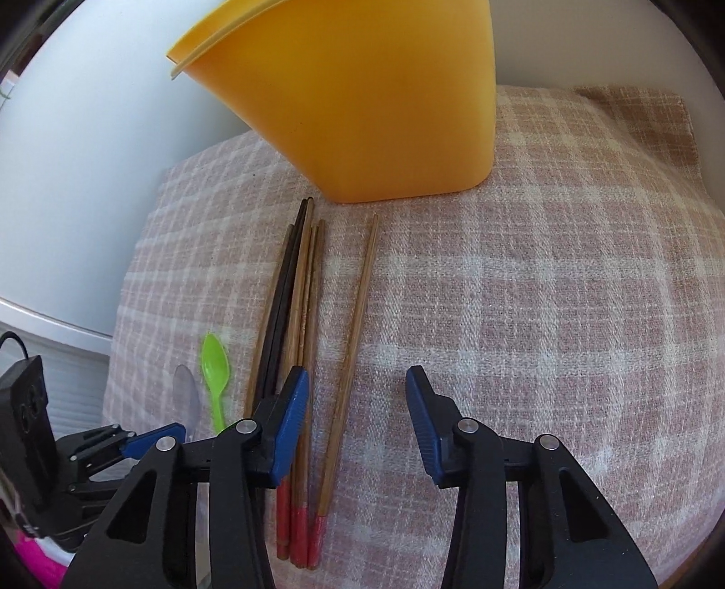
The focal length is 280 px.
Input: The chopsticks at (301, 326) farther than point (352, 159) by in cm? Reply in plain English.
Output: The chopsticks at (301, 326) is farther from the camera than point (352, 159) by 2.5 cm.
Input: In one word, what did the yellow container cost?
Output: Unknown
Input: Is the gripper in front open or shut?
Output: Open
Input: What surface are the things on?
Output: A pinkish-brown and white plaid cloth
